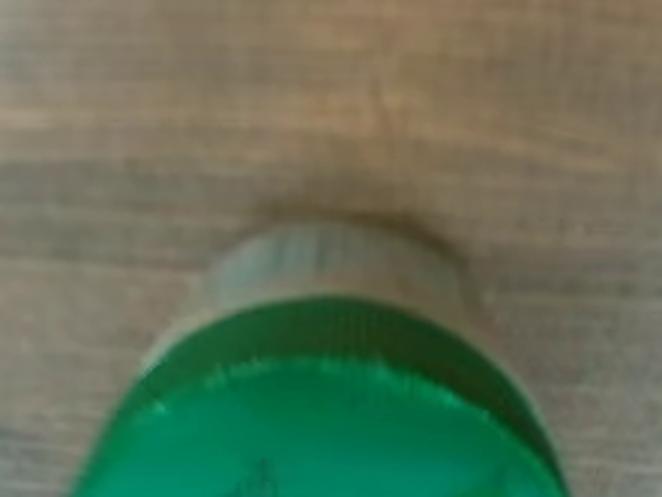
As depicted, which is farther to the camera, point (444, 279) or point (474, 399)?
point (444, 279)

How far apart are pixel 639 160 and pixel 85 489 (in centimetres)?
12.2

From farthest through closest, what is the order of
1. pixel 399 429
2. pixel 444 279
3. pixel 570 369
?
1. pixel 570 369
2. pixel 444 279
3. pixel 399 429

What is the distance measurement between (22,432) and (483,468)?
4.84 inches

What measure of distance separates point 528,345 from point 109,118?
9.3 cm

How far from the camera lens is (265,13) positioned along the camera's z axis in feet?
0.59

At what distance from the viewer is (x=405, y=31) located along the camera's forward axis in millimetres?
181

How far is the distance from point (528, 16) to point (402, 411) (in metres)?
0.10

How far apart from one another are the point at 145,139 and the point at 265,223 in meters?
0.03

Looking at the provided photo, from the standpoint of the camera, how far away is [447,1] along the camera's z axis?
180 millimetres

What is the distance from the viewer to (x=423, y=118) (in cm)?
18.5

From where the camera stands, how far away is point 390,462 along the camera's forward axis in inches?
4.35

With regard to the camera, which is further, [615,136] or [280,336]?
[615,136]

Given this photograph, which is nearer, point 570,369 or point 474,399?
point 474,399

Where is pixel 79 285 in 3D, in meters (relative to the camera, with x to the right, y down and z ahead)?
(-0.051, 0.008, 0.194)

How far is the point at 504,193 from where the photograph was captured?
0.614 ft

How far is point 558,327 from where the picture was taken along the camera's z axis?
0.632 ft

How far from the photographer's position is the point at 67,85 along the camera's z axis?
185mm

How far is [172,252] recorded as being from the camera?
19.2cm

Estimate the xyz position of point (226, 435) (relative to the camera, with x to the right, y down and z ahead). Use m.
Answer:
(-0.012, 0.021, 0.110)

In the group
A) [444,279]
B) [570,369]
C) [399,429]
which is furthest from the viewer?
[570,369]

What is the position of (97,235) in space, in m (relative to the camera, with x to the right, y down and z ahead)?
(-0.046, -0.003, 0.191)

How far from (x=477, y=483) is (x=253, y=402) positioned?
2.7 centimetres
